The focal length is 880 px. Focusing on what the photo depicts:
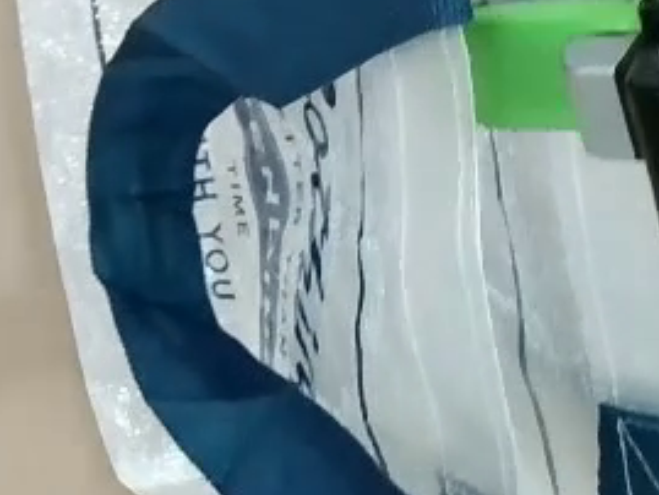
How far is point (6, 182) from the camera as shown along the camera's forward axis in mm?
358

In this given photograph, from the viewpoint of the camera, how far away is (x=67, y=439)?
0.38m

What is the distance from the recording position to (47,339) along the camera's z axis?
1.214ft

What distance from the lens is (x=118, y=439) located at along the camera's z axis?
0.38 meters

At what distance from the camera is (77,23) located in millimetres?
353

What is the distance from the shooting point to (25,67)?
0.36 meters

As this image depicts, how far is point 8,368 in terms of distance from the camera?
0.36 m

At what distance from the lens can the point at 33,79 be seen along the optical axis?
35.8 cm
